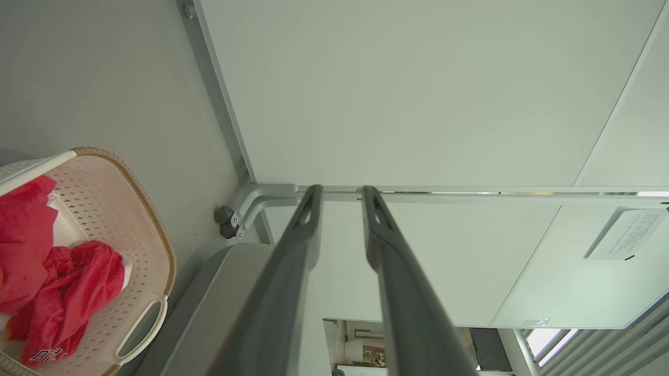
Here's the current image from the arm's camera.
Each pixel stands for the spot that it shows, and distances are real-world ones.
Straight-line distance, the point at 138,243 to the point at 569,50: 41.9 in.
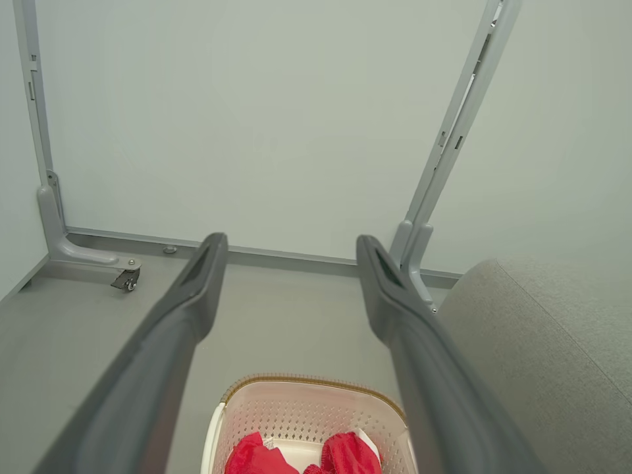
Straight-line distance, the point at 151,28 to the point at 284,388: 29.6 in.
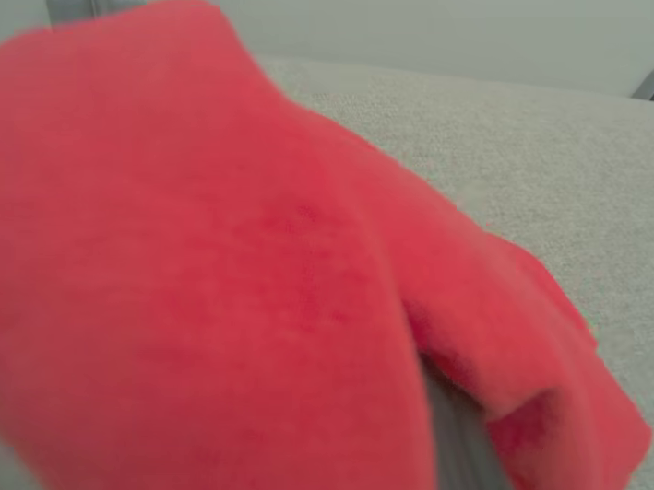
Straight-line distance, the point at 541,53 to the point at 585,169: 24.0 in.
